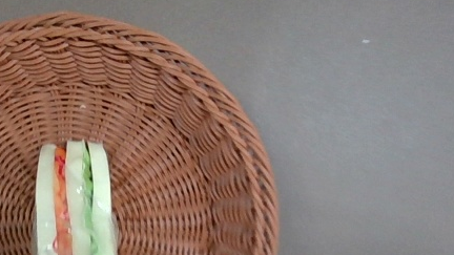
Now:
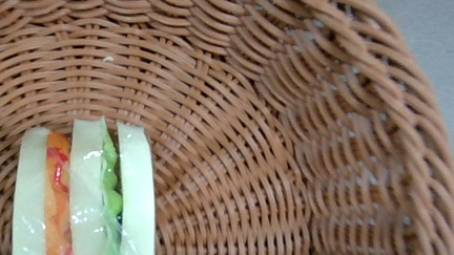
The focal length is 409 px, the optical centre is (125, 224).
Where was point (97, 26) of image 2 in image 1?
[75, 87]
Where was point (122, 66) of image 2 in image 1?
[91, 111]
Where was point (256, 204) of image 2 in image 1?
[176, 194]
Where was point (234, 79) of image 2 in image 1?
[159, 118]
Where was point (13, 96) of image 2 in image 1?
[24, 129]
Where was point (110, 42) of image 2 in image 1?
[84, 96]
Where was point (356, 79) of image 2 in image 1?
[216, 122]
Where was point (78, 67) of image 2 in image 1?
[64, 112]
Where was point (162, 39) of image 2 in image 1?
[115, 94]
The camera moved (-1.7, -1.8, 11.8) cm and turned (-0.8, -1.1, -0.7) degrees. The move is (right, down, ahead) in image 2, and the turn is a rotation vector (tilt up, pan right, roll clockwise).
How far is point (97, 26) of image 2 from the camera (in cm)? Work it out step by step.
Match in image 1: (75, 87)
Lens distortion: small
Without the rotation = (75, 87) rotated by (0.8, 1.1, 0.7) degrees = (84, 80)
Parallax in y = 80 - 26 = 54 px
Pixels from centre = 80 - 224 = -144 px
Depth = (focal length · move down - pixels from centre · move ahead) / parallax = (409 · (-1.8) - (-144) · 11.8) / 54 = (-736.2 - (-1699.2)) / 54 = 963 / 54 = 17.8 cm
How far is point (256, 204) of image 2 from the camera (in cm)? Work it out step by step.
Match in image 1: (176, 194)
Lens distortion: small
Without the rotation = (176, 194) rotated by (0.8, 1.1, 0.7) degrees = (184, 189)
Parallax in x = 184 - 256 = -72 px
Pixels from centre = 184 - 125 = 59 px
Depth = (focal length · move right - pixels from centre · move ahead) / parallax = (409 · (-1.7) - 59 · 11.8) / (-72) = (-695.3 - 696.2) / (-72) = -1391.5 / (-72) = 19.3 cm
